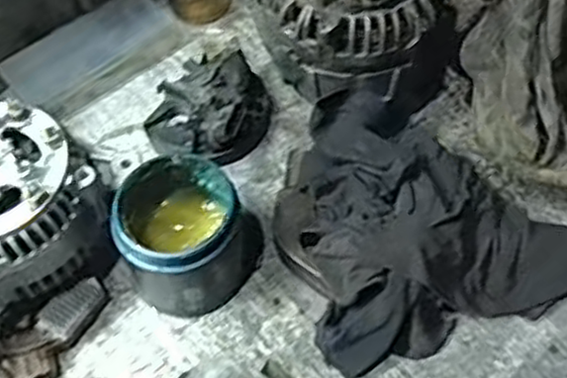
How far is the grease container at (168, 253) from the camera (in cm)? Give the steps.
Endpoints: (184, 155), (184, 319)
Real size ≈ 12.6 cm
Size in the image = 319 - 155 = 164 px
Focal length ≈ 710 px
Depth = focal length · real size / size in the image = 710 · 12.6 / 164 = 54.5 cm
